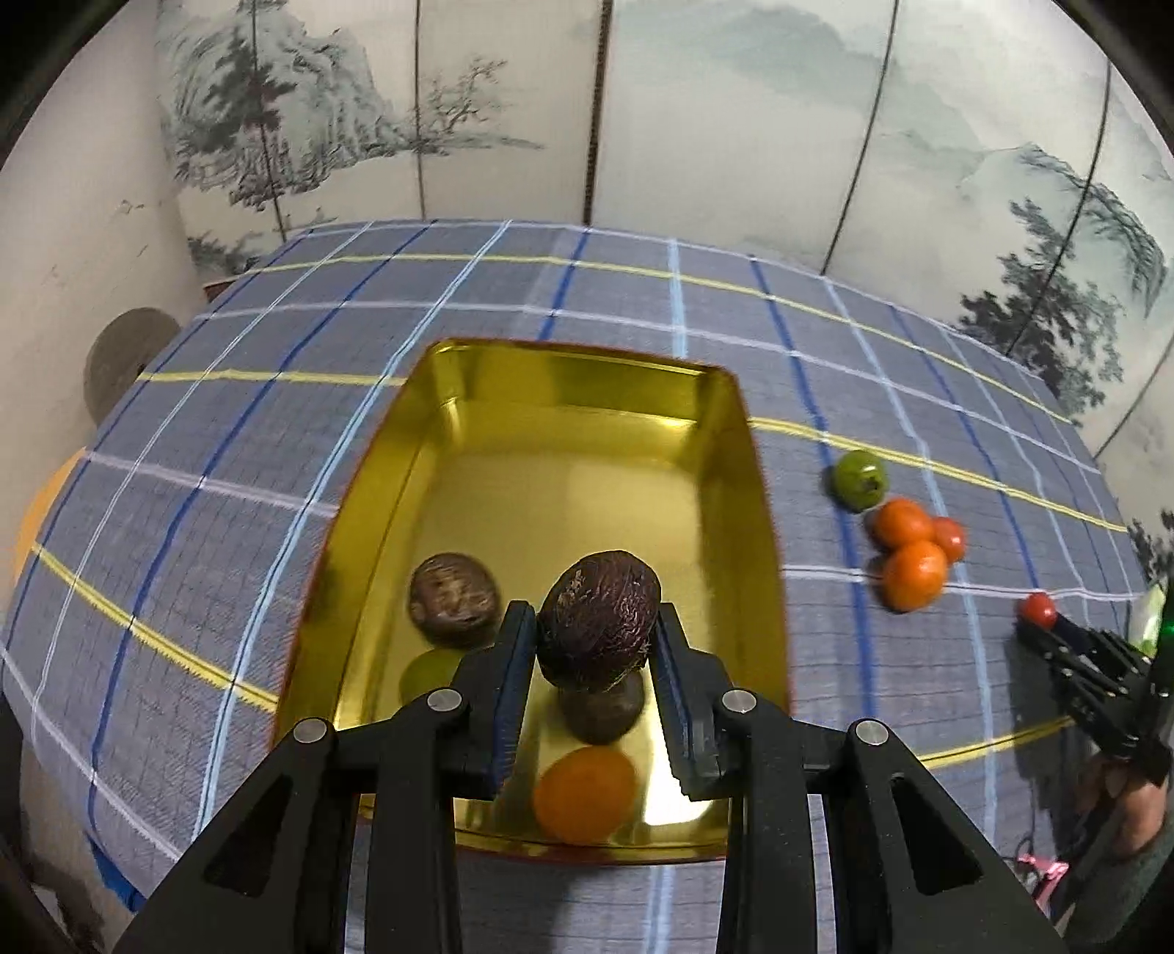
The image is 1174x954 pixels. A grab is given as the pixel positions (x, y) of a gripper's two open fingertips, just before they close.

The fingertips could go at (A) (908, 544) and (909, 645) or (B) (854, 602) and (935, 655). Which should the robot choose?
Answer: A

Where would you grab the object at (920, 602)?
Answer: [[850, 570], [947, 600]]

